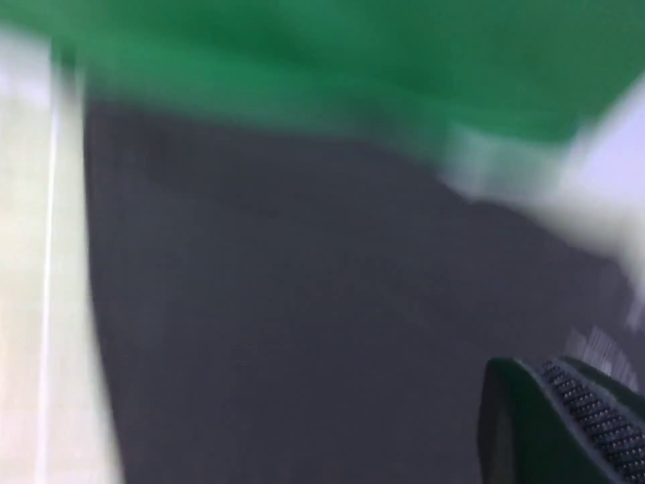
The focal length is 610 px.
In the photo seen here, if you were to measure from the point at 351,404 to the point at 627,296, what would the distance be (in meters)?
0.395

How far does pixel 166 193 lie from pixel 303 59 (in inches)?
10.63

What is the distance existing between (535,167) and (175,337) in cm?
53.1

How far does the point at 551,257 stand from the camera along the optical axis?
26.08 inches

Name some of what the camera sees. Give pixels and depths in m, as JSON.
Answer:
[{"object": "shirt", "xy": [287, 302], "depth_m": 0.472}]

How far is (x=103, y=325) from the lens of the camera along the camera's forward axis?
1.312 feet

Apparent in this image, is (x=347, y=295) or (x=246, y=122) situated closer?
(x=347, y=295)

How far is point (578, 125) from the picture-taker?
0.852 meters

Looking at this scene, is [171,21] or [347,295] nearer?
[347,295]

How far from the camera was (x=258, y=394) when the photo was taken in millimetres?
419

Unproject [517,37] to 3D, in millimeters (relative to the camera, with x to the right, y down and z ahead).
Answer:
(222, -234, 707)

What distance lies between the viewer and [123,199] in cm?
46.8

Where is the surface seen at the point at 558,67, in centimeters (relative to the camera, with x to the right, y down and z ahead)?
(28.8, -21.3, 75.8)

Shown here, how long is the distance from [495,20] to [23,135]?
0.500 meters

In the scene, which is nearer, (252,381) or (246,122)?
(252,381)

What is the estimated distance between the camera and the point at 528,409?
0.321ft

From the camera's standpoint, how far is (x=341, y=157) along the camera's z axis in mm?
612

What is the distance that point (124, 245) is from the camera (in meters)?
0.443
